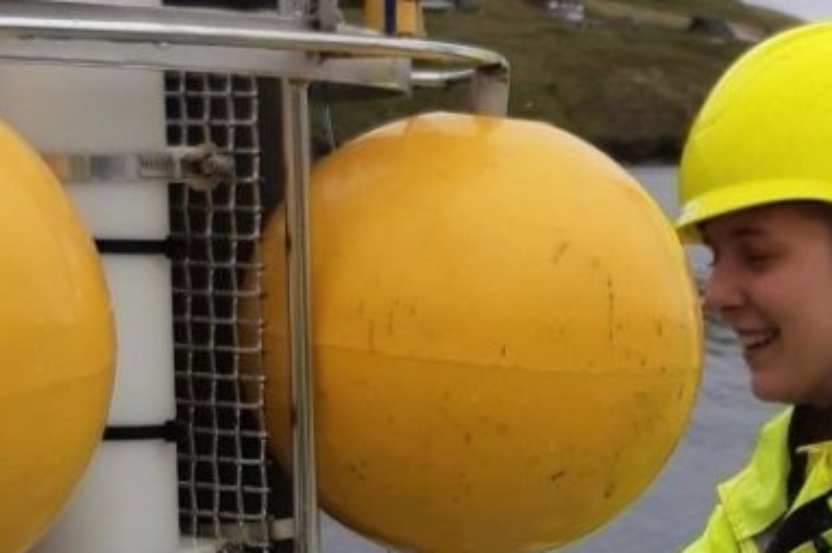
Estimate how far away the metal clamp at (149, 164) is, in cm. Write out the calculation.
Edge pixels: (50, 166), (233, 166)
Physical size ≈ 14.8 cm
Size in pixels = 233 - 50 = 183 px
Focal length ≈ 2140 px
Distance from the camera = focal length · physical size / size in pixels = 2140 · 14.8 / 183 = 173.1 cm
